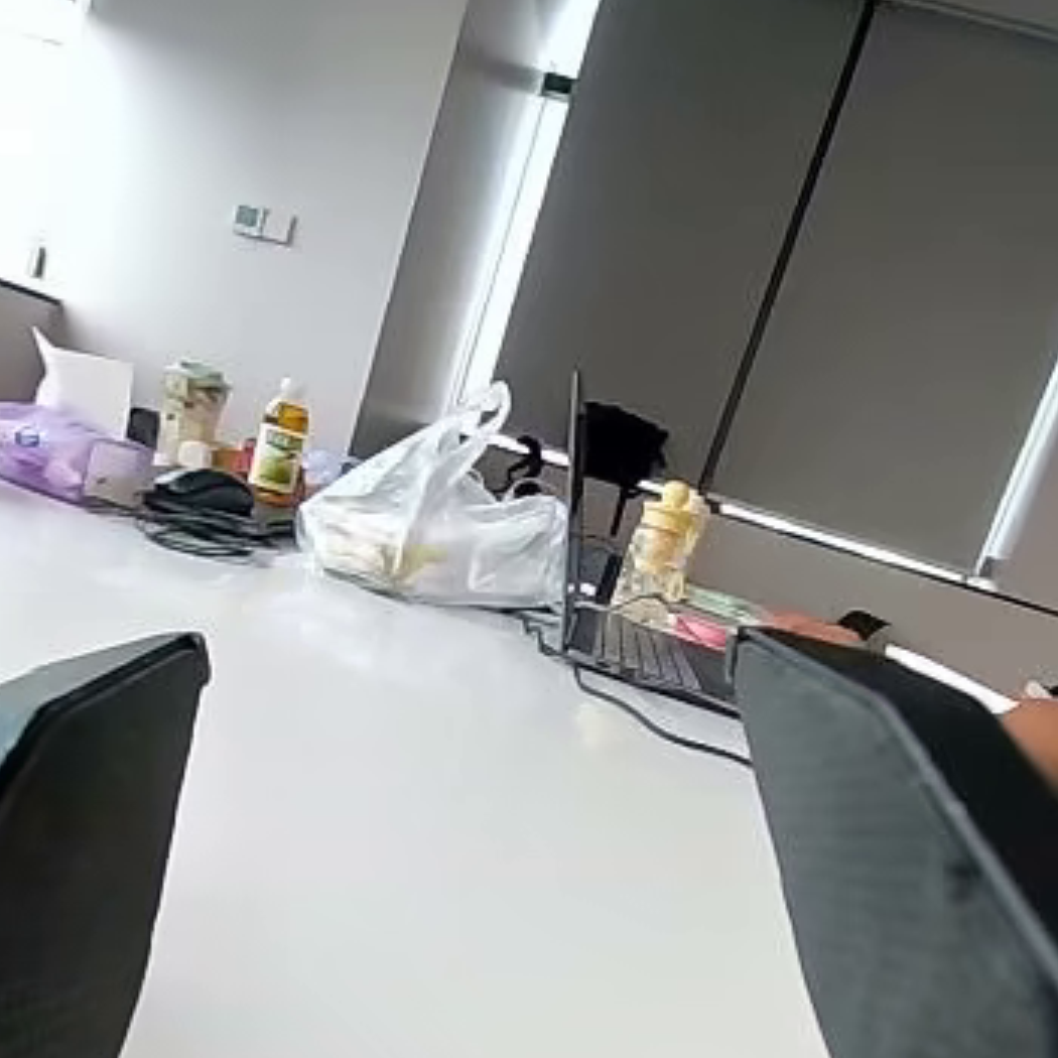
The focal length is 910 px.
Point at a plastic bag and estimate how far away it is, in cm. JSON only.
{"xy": [406, 527], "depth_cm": 83.9}
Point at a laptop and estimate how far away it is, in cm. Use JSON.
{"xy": [615, 648], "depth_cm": 85.2}
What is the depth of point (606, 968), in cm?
29.4
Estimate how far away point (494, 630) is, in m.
0.819
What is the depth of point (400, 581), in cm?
84.4
